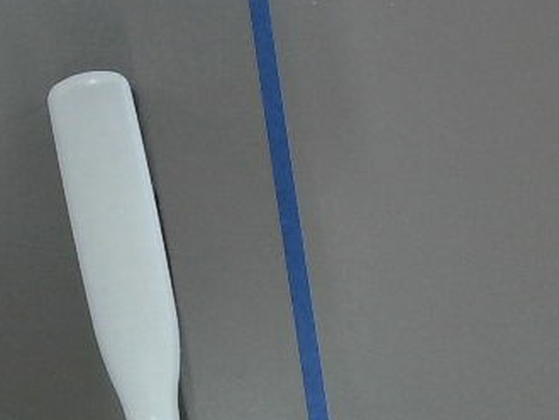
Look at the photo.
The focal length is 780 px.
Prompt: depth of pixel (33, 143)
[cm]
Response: That's 39.3cm.

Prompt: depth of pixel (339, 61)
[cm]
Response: Estimated at 40.6cm.

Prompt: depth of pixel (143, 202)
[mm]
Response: Maybe 350mm.

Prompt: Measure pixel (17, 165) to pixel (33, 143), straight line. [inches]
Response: ~0.5in

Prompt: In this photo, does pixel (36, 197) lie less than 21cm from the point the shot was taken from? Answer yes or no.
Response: no

